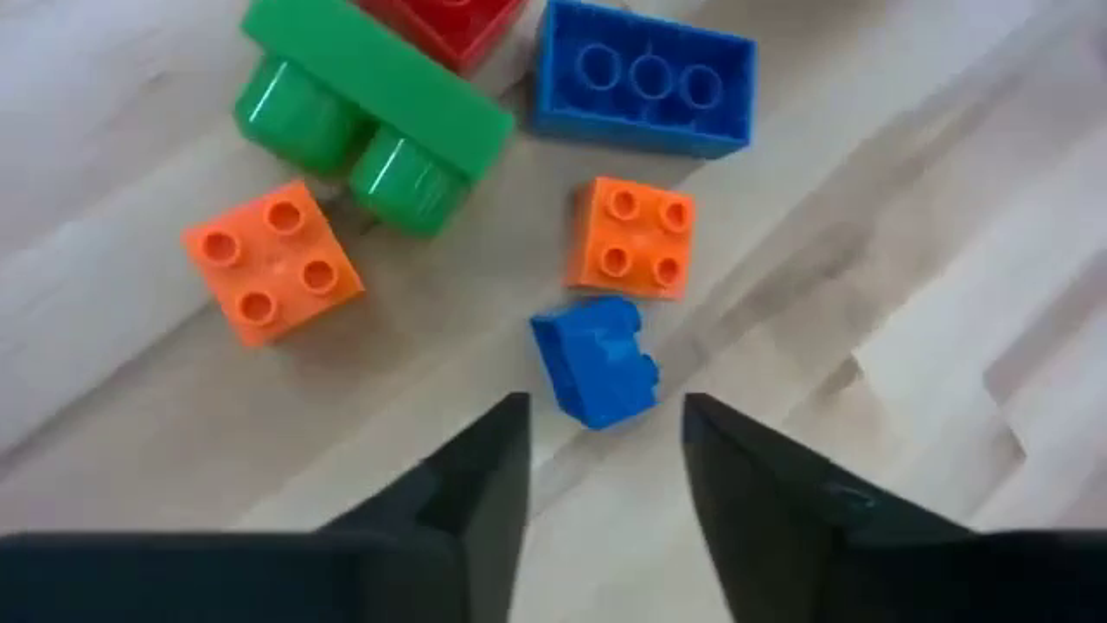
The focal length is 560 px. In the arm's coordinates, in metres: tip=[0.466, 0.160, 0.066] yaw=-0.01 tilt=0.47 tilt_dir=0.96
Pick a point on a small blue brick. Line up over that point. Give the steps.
Small blue brick: pixel (595, 360)
Going straight down, the gripper lands at: (532, 384)
Offset right in the picture ≈ 0.010 m
Offset up in the picture ≈ 0.009 m
Picture right, in the arm's axes = (cos(yaw), sin(yaw)) = (cos(-0.01), sin(-0.01)) = (1.000, -0.010)
Picture up, in the arm's axes = (-sin(yaw), cos(yaw)) = (0.010, 1.000)
Move = offset right * picture right + offset up * picture up = 0.010 * (1.000, -0.010) + 0.009 * (0.010, 1.000) = (0.010, 0.009) m
Target = tip + move = (0.466, 0.160) + (0.010, 0.009) = (0.476, 0.169) m
Length of the move = sqrt(0.010^2 + 0.009^2) = 0.013 m
Already lined up (within 0.02 m)? 0.013 < 0.02, so yes
